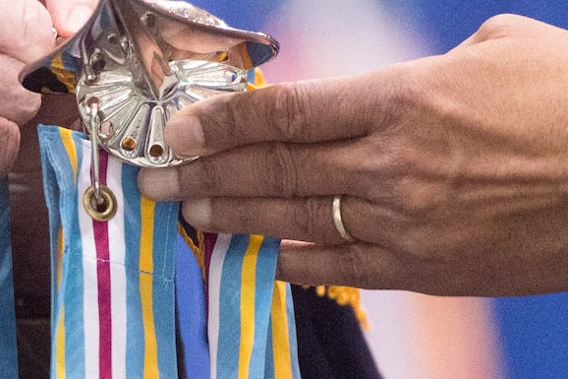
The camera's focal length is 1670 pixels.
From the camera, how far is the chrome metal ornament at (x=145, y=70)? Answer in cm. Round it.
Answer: 61 centimeters
